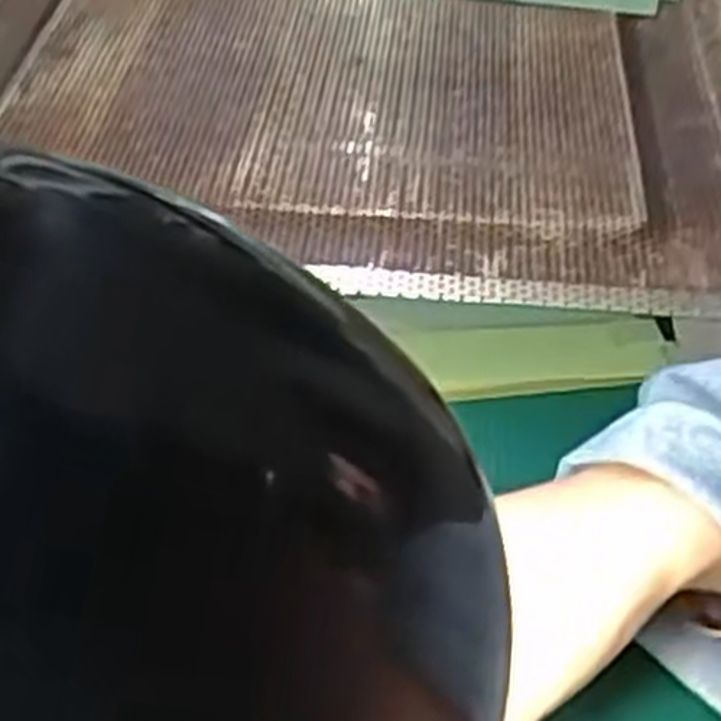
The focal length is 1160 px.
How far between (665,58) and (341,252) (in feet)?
0.686

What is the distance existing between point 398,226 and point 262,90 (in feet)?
0.389

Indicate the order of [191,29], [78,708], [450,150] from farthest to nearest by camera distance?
[191,29] → [450,150] → [78,708]

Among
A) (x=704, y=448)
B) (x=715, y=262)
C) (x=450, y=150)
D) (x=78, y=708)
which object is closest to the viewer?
(x=78, y=708)

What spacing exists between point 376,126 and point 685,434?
220mm

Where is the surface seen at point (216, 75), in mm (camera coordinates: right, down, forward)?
(-68, -134, 535)

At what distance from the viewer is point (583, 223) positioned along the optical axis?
0.445 metres

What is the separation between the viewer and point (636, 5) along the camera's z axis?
1.893 feet

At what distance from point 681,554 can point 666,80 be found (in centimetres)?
27.8

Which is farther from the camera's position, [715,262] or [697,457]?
[715,262]

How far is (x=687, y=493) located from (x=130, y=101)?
30.2cm

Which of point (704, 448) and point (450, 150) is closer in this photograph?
point (704, 448)

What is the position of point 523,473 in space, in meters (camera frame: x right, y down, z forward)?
(0.065, 0.044, 0.469)

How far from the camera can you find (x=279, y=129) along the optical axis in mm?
488

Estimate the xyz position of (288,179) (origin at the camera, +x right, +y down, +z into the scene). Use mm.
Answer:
(-29, -72, 460)

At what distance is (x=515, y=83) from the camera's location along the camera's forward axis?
52.0cm

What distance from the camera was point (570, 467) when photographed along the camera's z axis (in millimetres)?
347

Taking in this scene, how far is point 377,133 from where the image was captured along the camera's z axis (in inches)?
19.25

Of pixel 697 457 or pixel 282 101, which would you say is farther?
pixel 282 101

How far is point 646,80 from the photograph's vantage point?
1.724ft

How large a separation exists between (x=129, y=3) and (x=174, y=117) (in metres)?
0.115

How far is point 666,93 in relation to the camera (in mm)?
517

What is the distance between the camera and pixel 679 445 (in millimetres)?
329
